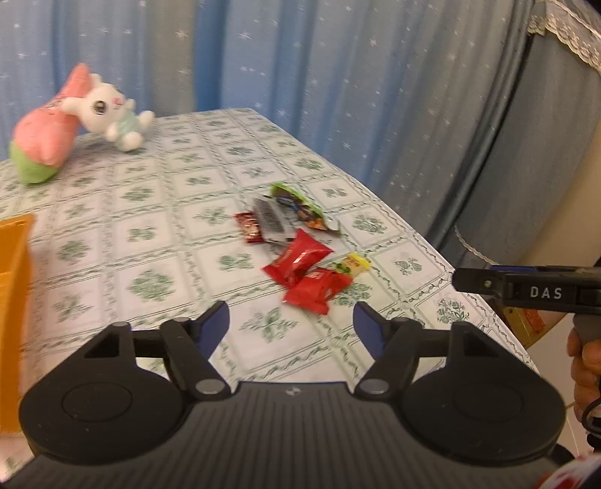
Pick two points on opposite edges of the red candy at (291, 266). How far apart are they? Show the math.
Physical span ≈ 6.2 cm
Endpoints: (277, 282), (315, 239)
Span in pixels = √((315 - 277)² + (282 - 239)²) = 57 px
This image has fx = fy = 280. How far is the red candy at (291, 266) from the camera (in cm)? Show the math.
Distance = focal length × physical span / span in pixels = 280 × 6.2 / 57 = 30.5 cm
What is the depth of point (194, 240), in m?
0.33
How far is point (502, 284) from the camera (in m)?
0.15
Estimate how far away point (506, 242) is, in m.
0.95
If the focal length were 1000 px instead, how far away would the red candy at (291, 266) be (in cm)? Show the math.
Distance = focal length × physical span / span in pixels = 1000 × 6.2 / 57 = 108.8 cm
